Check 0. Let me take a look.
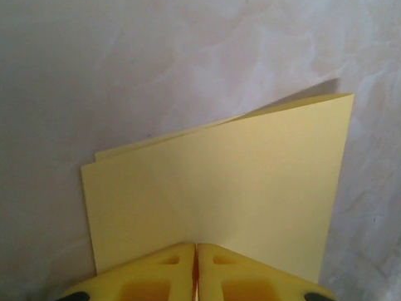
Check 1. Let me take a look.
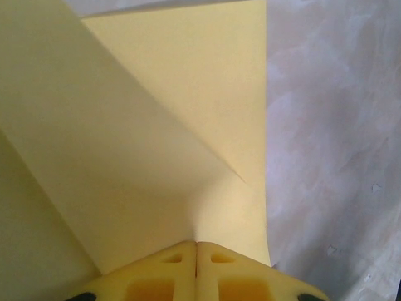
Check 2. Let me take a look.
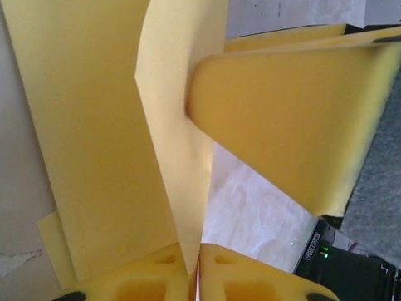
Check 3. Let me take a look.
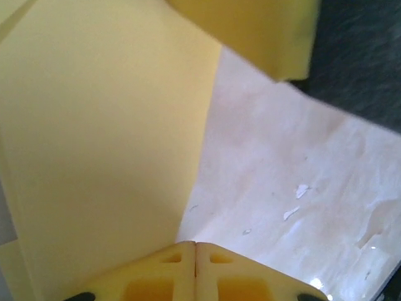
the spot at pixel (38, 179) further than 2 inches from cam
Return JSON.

{"estimate": true}

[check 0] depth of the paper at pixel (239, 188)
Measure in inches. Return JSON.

{"estimate_in": 3.8}

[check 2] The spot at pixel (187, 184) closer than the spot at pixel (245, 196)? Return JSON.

{"estimate": true}

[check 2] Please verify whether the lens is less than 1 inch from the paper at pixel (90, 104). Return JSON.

{"estimate": false}

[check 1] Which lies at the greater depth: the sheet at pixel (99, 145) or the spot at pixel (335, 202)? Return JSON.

{"estimate": "spot at pixel (335, 202)"}

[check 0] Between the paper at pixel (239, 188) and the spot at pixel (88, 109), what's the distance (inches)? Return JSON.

{"estimate_in": 2.1}

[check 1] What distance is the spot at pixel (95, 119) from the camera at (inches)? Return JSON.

{"estimate_in": 2.6}

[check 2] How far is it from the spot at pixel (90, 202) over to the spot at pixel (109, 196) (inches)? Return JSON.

{"estimate_in": 0.2}

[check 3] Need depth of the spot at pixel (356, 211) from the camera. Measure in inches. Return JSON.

{"estimate_in": 7.0}

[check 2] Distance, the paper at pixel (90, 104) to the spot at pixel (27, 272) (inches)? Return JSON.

{"estimate_in": 1.6}

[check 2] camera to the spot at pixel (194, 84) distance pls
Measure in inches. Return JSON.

{"estimate_in": 2.9}

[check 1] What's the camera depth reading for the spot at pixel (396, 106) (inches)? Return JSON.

{"estimate_in": 7.3}

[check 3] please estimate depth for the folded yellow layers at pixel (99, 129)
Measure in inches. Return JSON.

{"estimate_in": 2.9}

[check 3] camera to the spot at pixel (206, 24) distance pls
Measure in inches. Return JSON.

{"estimate_in": 2.5}

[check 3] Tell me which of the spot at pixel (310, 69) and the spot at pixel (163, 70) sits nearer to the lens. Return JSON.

{"estimate": "spot at pixel (310, 69)"}

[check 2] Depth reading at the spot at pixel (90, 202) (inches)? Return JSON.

{"estimate_in": 3.3}

